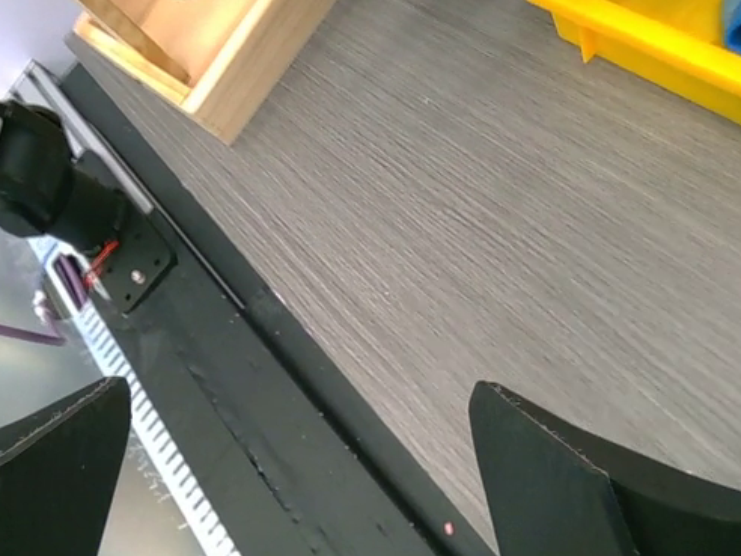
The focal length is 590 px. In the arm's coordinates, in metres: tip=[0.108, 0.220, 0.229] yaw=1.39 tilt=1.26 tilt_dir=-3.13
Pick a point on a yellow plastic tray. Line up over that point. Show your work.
Yellow plastic tray: at (664, 29)
Spot straight below the gripper: (498, 465)
Gap right in the picture ≈ 0.113 m
Gap up in the picture ≈ 0.197 m
Picture right, in the arm's axes = (cos(yaw), sin(yaw)) = (cos(1.39), sin(1.39)) = (0.180, 0.984)
Picture up, in the arm's axes = (-sin(yaw), cos(yaw)) = (-0.984, 0.180)
Move = gap right × picture right + gap up × picture up = 0.113 × (0.180, 0.984) + 0.197 × (-0.984, 0.180) = (-0.174, 0.147) m
Target = tip + move = (0.108, 0.220) + (-0.174, 0.147) = (-0.066, 0.367) m
Length of the move = √((-0.174)² + 0.147²) = 0.228 m
Already lined up (within 0.02 m)? 0.228 ≥ 0.02, so no
